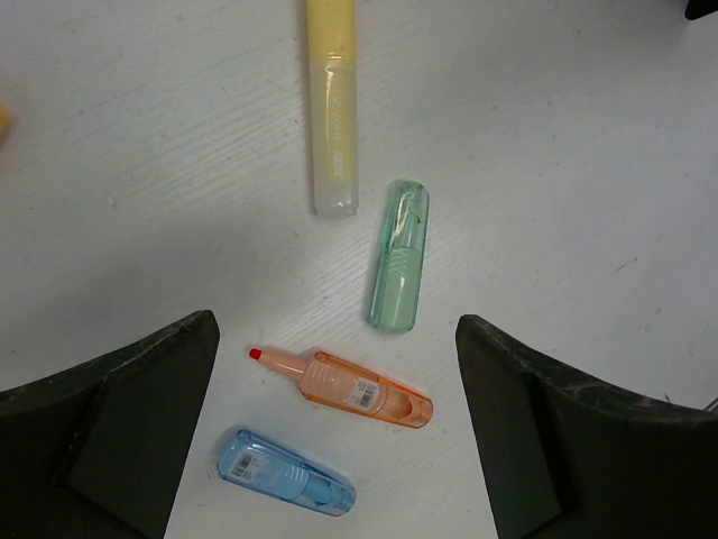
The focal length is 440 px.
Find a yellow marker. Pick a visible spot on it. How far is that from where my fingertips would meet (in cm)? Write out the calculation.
Where the fingertips would meet: pixel (334, 323), depth: about 14.9 cm
Yellow marker: pixel (332, 27), depth: about 21.2 cm
Ahead = object depth - fingertip depth = 21.2 - 14.9 = 6.3 cm
Right of the fingertips: about -0.3 cm
Down from the fingertips: about -13.6 cm
Straight-line distance = sqrt(ahead^2 + right^2 + down^2) = sqrt(6.3^2 + (-0.3)^2 + (-13.6)^2) = 15.0 cm
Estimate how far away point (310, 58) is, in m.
0.217
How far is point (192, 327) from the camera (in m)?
0.129
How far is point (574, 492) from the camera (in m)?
0.070
